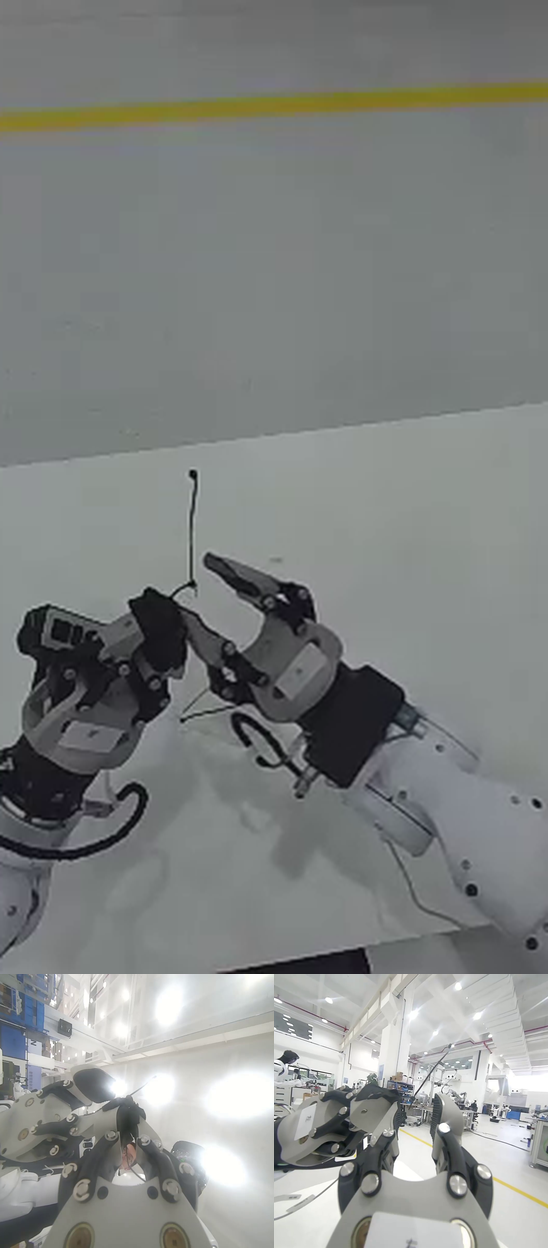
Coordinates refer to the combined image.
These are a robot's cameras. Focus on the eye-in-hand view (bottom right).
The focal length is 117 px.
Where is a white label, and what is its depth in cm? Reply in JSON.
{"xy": [410, 1233], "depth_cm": 4.3}
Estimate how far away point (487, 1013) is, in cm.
452.9
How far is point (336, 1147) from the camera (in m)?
0.11
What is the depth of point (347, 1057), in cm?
666.6
